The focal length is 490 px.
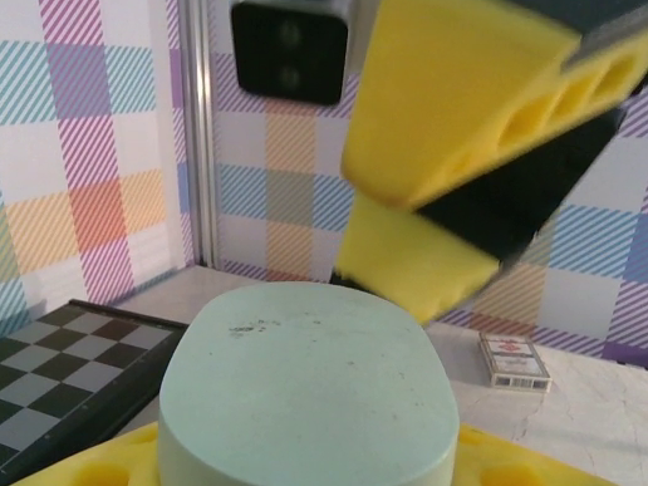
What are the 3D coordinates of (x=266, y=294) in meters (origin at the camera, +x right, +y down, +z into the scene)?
(-0.010, 0.009, 0.081)

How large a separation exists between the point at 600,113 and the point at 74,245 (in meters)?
0.653

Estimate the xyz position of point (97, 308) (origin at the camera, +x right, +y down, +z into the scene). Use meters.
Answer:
(-0.275, 0.079, 0.581)

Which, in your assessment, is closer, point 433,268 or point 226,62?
point 433,268

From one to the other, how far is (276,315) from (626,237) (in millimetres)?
670

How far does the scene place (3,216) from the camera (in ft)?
1.794

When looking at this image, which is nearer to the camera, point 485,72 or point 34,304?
point 485,72

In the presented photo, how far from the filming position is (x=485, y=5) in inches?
3.10

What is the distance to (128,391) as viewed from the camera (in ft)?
1.473

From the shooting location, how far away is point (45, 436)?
0.374 metres

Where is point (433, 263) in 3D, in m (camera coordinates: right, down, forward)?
(0.036, 0.007, 0.164)

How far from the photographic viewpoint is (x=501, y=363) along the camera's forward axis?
54.3cm

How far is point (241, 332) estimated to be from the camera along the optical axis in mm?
71

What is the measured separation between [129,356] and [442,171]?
0.474 metres

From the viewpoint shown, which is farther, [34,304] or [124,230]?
[124,230]

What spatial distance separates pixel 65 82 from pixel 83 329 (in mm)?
307

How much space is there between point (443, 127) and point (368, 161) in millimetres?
14

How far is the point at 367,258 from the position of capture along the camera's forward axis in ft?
0.532

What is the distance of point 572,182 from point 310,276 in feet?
2.271

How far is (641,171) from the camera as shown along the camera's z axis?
600 mm

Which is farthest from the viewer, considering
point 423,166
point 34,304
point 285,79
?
point 34,304

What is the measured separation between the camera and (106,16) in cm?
64.1

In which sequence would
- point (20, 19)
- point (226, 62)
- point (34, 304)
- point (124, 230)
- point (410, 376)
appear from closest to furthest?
point (410, 376) < point (20, 19) < point (34, 304) < point (124, 230) < point (226, 62)
